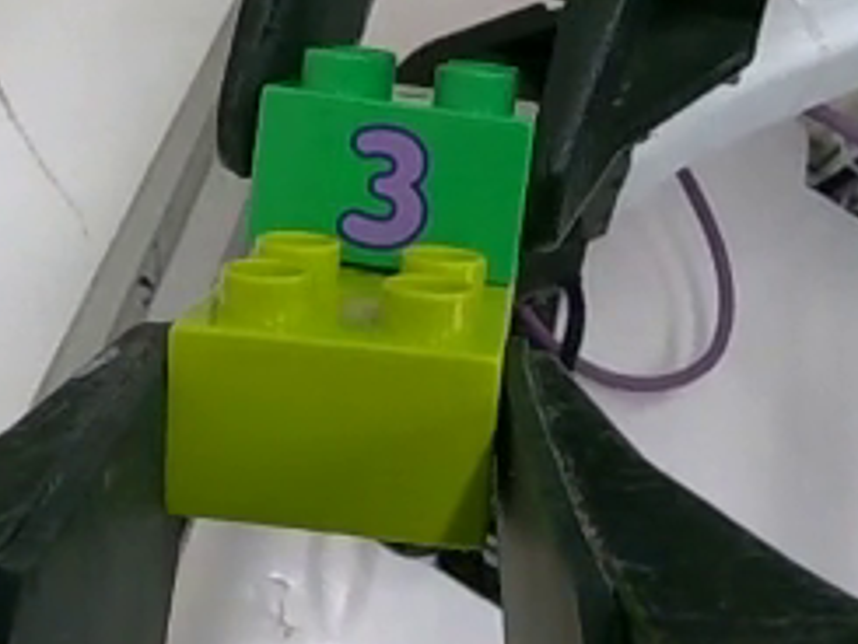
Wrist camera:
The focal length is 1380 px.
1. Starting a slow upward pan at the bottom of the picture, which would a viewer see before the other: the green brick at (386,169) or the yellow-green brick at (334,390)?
The yellow-green brick
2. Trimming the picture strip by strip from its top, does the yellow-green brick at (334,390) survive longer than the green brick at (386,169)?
Yes
